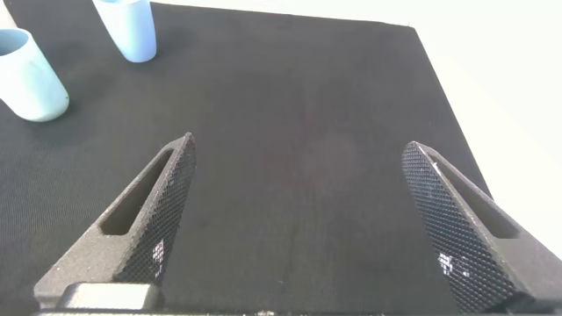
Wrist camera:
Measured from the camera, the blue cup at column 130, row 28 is 17 inches away.
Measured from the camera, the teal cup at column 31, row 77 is 14 inches away.
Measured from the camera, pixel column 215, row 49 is 21 inches away.
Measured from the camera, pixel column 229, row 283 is 11 inches away.
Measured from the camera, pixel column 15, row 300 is 10 inches away.
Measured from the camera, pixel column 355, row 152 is 15 inches away.
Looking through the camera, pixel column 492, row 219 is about 3 inches away.
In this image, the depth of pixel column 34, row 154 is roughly 14 inches.
